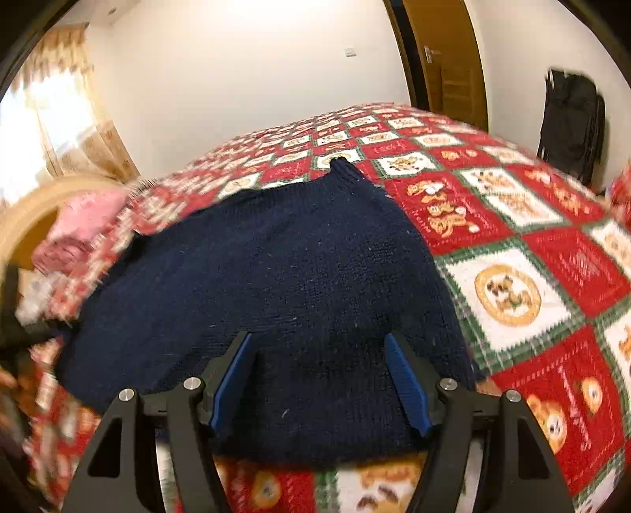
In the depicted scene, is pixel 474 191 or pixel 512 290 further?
pixel 474 191

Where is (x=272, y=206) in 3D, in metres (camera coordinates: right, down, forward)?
(-0.049, -0.071, 0.254)

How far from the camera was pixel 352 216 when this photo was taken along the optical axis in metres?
0.189

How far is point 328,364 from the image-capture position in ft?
0.370

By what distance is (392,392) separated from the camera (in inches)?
3.75

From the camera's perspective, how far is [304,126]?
2.765 feet

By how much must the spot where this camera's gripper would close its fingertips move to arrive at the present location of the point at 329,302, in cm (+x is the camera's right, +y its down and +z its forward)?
(0.6, -1.9, 0.7)

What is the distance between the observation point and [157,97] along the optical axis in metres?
1.335

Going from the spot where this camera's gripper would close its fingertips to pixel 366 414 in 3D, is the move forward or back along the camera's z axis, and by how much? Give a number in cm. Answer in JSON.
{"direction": "back", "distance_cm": 3.7}

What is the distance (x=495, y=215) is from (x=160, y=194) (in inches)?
39.44

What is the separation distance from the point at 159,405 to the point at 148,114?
7.989 ft

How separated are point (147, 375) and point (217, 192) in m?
0.393

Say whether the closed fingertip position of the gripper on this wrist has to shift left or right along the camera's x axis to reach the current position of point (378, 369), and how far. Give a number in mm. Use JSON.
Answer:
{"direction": "right", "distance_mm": 27}

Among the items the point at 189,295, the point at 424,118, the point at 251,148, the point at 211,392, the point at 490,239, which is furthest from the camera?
the point at 251,148

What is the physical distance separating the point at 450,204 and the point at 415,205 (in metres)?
0.038

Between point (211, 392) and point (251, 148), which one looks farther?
point (251, 148)

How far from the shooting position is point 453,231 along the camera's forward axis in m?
0.180

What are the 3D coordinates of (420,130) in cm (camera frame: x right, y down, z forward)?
(22.1, -30.6, 42.6)

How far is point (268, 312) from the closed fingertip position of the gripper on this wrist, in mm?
38

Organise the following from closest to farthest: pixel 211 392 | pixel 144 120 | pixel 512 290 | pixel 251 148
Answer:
1. pixel 211 392
2. pixel 512 290
3. pixel 251 148
4. pixel 144 120

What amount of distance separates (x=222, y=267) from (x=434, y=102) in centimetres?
214.0

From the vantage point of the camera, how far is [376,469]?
0.081 metres

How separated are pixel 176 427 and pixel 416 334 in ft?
0.351

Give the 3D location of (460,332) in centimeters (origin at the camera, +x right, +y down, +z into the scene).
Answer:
(6.9, 2.9, 10.0)

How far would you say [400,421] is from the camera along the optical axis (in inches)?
3.34

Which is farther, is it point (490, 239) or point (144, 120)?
point (144, 120)

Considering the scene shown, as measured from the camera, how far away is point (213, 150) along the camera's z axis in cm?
119.8
